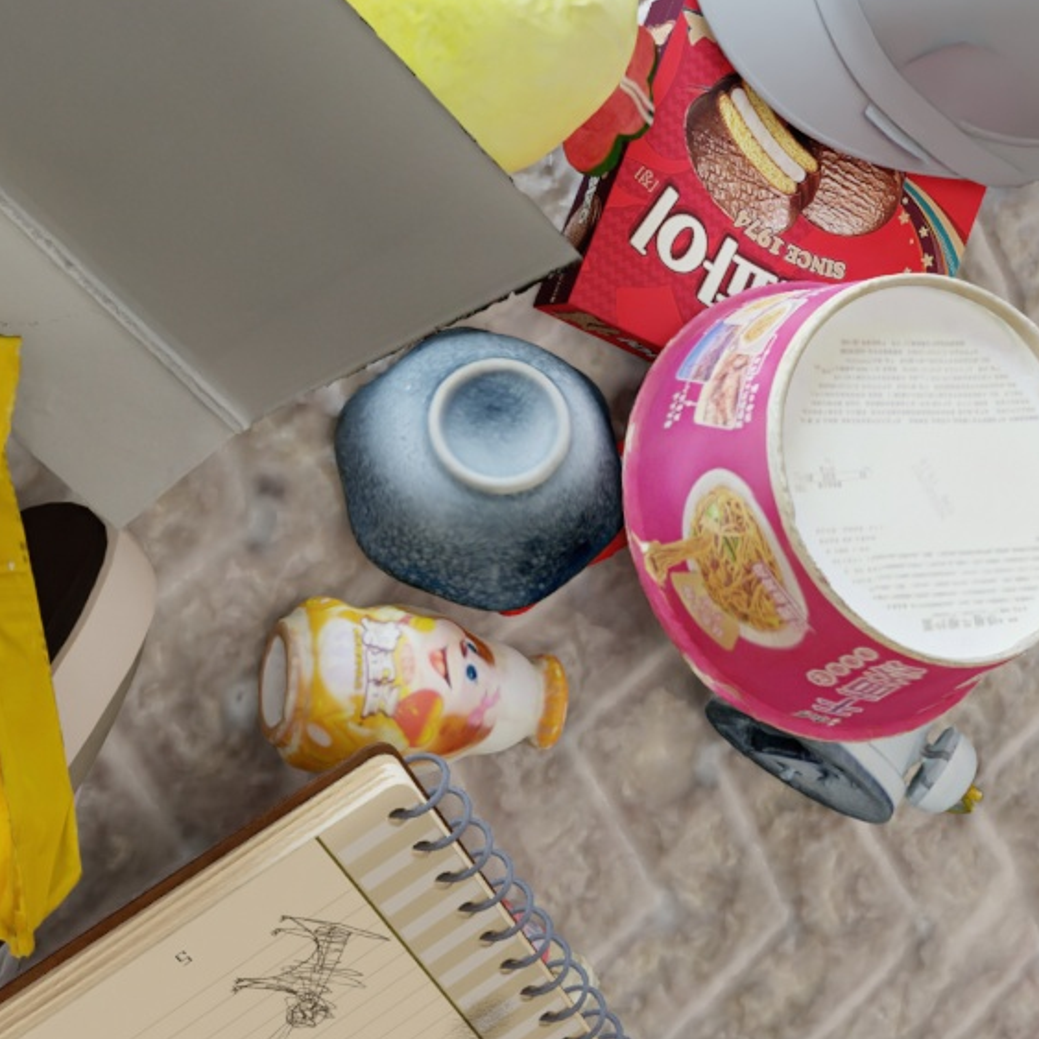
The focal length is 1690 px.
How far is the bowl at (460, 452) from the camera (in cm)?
60.7
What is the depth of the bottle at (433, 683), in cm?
61.8
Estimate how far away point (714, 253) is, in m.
0.658
